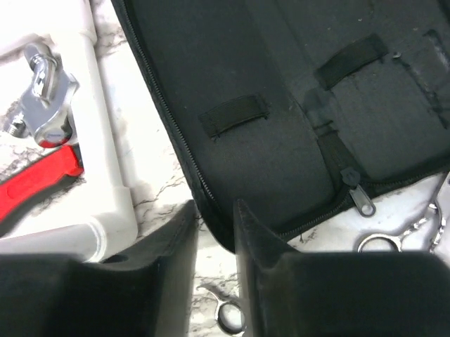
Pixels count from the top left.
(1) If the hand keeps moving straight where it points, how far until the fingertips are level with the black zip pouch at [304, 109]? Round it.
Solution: around 7 centimeters
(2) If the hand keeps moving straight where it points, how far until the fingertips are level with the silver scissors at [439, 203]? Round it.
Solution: around 1 centimeter
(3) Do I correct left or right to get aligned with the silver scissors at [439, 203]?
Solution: right
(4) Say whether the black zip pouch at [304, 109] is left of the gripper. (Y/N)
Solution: N
